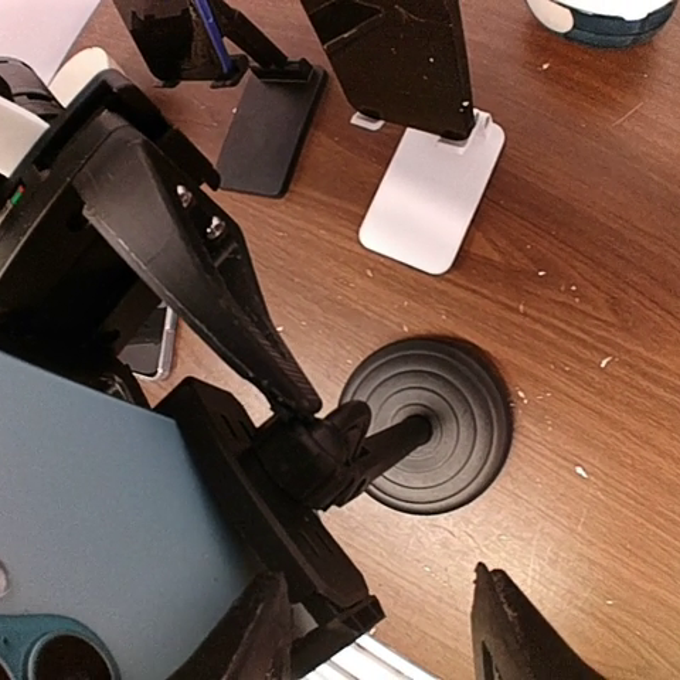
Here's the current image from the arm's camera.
If this image were displayed normally, would the phone at (146, 354) show up on the left or right half?
Answer: left
In the camera's view, which way, right or left, should the phone at (146, 354) be pushed to move it toward the gripper?
Answer: right
